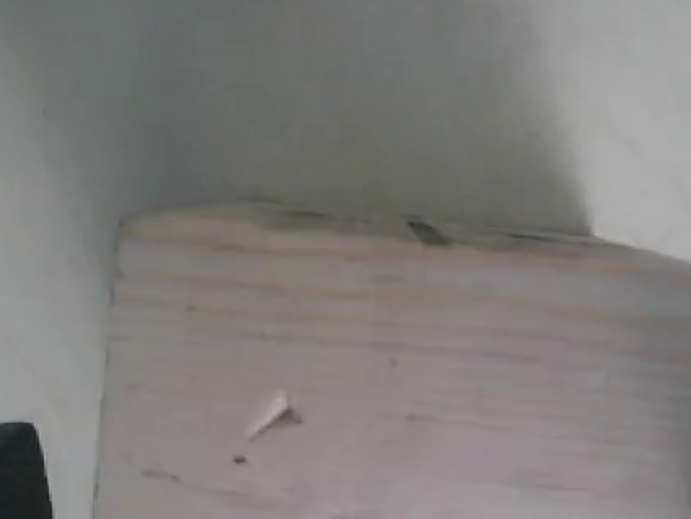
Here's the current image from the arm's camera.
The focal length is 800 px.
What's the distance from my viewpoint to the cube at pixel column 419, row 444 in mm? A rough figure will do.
~93 mm
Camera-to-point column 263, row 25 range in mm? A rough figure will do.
~179 mm
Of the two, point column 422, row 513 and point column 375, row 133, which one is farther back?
Point column 375, row 133
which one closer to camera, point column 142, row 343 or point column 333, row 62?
Point column 142, row 343
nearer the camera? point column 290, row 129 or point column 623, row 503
Point column 623, row 503
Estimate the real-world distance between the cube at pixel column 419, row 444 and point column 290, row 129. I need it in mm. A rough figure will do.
~103 mm
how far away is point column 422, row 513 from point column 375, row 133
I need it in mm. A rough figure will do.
~103 mm
